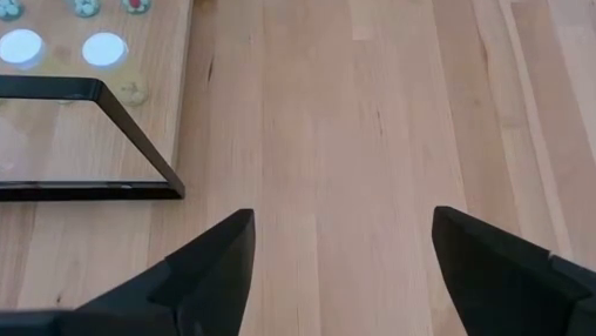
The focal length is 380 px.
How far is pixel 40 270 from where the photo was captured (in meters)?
0.316

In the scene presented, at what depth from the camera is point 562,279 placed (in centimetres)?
6.4

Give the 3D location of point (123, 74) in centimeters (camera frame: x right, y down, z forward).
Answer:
(-13.4, -7.2, 29.7)

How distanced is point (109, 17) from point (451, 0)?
0.356 meters

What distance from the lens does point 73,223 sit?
0.328 metres

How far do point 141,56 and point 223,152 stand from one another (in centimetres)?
10.7

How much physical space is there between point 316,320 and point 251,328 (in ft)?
0.172

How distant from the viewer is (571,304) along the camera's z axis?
0.193ft

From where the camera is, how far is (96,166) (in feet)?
0.973

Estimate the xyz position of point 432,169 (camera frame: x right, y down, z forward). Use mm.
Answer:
(128, 2, 358)

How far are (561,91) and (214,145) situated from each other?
0.366 m

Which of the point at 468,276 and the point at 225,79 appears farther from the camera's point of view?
the point at 225,79

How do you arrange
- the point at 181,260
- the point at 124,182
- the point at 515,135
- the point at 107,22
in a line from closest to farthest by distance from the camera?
the point at 181,260, the point at 124,182, the point at 107,22, the point at 515,135

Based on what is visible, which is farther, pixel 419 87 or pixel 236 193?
pixel 419 87

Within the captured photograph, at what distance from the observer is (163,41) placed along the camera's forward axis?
33.4 centimetres

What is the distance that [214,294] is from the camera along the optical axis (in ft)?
0.233

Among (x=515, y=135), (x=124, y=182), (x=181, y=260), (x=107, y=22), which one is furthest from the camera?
(x=515, y=135)

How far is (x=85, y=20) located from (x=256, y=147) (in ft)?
0.610

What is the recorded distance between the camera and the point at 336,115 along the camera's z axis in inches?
14.59

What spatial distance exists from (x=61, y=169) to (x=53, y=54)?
105 millimetres

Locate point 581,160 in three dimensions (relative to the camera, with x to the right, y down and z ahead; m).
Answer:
(0.285, -0.008, 0.366)

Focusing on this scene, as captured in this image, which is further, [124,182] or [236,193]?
[236,193]

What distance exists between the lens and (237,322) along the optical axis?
88mm
